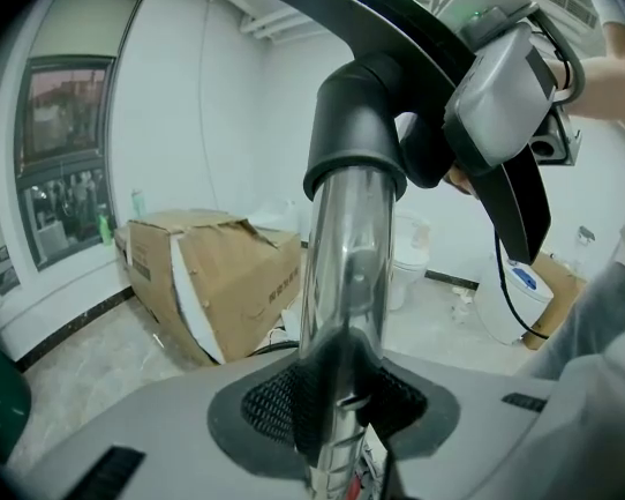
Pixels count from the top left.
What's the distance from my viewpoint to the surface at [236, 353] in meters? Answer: Approximately 0.691 m
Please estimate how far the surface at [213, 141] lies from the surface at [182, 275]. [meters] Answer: Approximately 1.548 m
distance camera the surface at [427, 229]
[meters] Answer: Approximately 0.971 m
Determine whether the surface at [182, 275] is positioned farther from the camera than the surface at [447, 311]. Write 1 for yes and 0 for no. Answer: 0
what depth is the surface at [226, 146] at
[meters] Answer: Approximately 1.530 m
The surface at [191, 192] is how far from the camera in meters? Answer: Approximately 1.372 m
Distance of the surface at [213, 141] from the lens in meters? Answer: Approximately 1.408 m
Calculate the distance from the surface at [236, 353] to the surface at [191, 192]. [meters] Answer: Approximately 1.392 m
